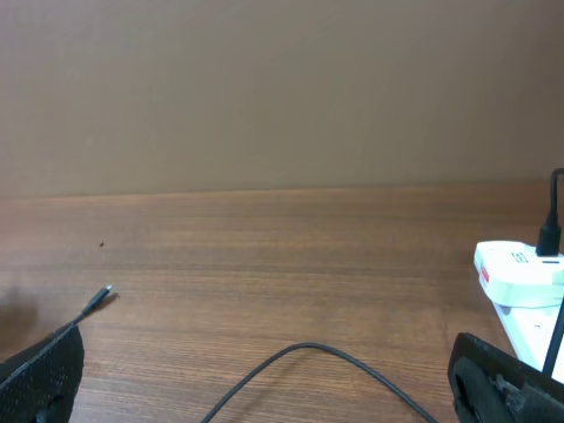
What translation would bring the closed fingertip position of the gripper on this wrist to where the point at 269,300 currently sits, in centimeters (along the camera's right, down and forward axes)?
(-0.9, 5.5, 29.3)

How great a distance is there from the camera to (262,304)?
381 mm

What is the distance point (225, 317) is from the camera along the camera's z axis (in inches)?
14.56

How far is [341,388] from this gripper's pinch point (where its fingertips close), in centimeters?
22.3

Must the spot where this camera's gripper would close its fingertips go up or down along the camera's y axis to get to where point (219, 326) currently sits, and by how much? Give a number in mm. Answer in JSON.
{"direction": "down", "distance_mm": 74}

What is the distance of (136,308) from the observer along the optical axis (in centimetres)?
39.3

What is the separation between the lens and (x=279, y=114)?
58.2cm

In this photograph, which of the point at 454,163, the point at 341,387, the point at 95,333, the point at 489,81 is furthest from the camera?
the point at 454,163

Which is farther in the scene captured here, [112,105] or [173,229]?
[112,105]

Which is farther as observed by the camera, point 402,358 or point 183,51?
point 183,51

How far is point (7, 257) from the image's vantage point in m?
0.52

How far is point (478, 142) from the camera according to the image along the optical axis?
1.852 feet

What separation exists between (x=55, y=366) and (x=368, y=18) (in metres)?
0.54

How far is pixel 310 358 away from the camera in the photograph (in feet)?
1.03

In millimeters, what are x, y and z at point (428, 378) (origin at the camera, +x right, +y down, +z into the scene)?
(110, 126, 290)

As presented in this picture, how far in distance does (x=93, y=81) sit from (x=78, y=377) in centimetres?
61.7

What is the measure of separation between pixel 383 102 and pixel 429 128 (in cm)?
7.8

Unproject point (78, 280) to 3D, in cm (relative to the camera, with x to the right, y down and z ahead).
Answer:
(-24.7, 8.3, 45.0)

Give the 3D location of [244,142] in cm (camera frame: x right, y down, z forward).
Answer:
(-6.0, -11.0, 61.1)

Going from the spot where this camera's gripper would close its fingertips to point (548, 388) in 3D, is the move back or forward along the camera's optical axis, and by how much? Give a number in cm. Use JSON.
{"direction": "back", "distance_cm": 2.7}

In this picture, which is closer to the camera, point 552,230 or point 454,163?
point 552,230

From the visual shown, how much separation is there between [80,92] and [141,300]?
39.7cm

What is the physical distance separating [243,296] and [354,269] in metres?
0.12

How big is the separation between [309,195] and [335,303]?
25.4 centimetres

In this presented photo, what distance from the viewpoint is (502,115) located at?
21.39 inches

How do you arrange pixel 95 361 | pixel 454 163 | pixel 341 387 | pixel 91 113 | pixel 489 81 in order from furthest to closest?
pixel 91 113 > pixel 454 163 > pixel 489 81 > pixel 95 361 > pixel 341 387

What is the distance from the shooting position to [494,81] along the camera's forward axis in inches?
20.63
